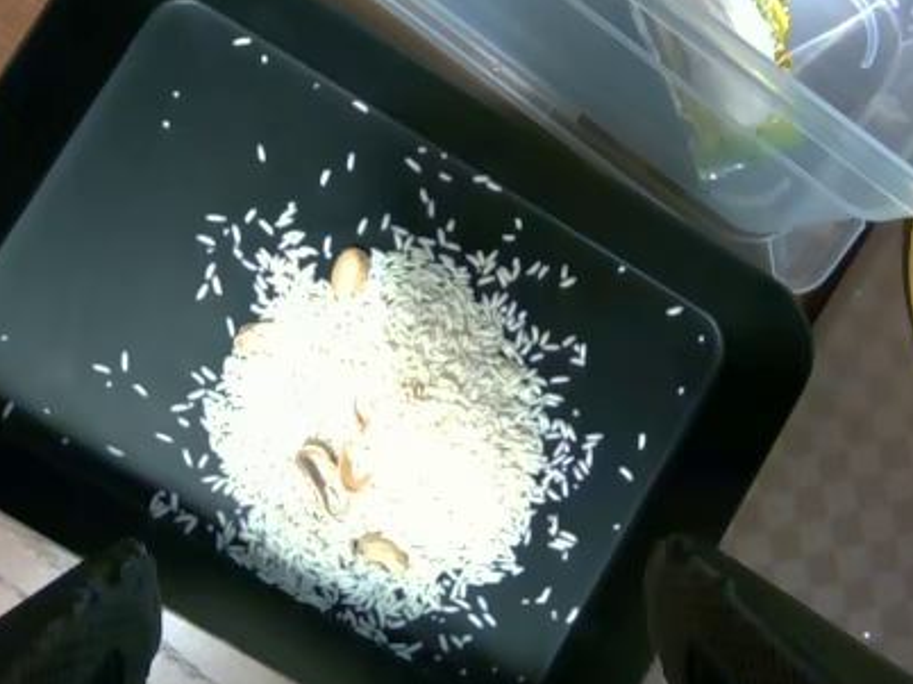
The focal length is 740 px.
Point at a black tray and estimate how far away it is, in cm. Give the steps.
Position in the image: (42, 255)
Opposite edges: (175, 609), (479, 105)
Size in pixels = √((479 - 175)² + (609 - 105)²) = 589 px
Real size ≈ 19.3 cm
Depth = focal length × real size / size in pixels = 740 × 19.3 / 589 = 24.2 cm
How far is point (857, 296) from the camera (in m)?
0.282
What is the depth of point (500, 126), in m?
0.254
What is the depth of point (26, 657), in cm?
6.4
